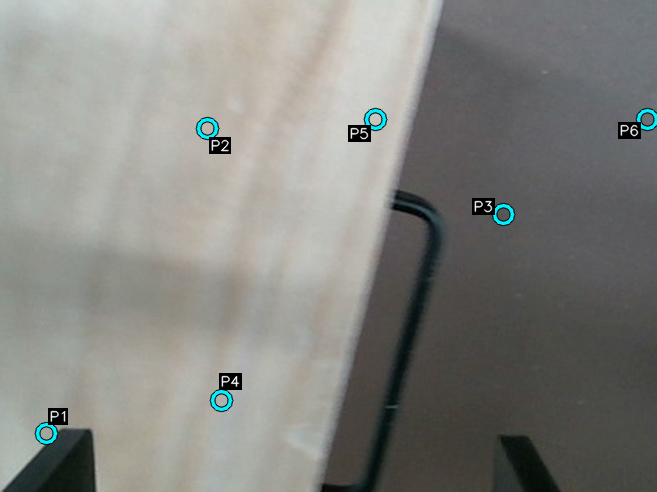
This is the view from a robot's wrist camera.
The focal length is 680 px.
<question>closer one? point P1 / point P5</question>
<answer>Point P5</answer>
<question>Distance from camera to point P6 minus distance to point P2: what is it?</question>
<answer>0.202 meters</answer>
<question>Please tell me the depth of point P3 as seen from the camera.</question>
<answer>0.466 meters</answer>
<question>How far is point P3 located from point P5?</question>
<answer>0.250 meters</answer>
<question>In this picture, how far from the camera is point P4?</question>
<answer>0.274 meters</answer>
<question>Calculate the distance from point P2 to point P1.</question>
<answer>0.144 meters</answer>
